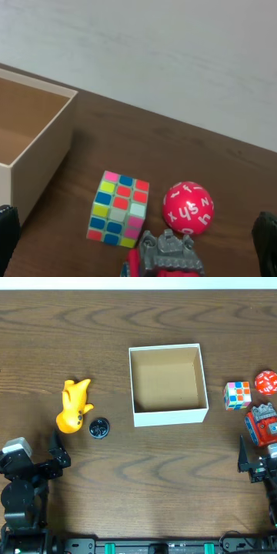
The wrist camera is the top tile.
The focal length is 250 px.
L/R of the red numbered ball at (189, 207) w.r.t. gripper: right
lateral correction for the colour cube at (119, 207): left
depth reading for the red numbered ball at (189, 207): 0.29 m
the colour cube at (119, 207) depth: 0.25 m
